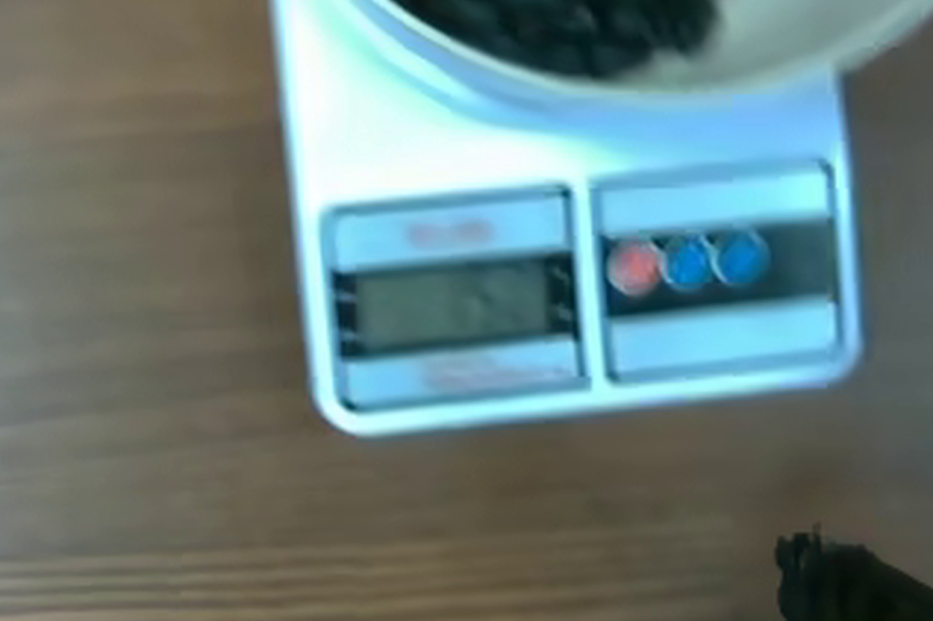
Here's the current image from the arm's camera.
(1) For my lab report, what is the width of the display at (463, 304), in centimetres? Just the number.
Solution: 2.0
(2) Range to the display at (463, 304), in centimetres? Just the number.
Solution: 25.9
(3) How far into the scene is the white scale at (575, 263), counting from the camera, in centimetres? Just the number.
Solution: 26.0
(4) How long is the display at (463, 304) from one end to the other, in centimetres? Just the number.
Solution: 5.2
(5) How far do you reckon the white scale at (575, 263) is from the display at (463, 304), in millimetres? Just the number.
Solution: 32
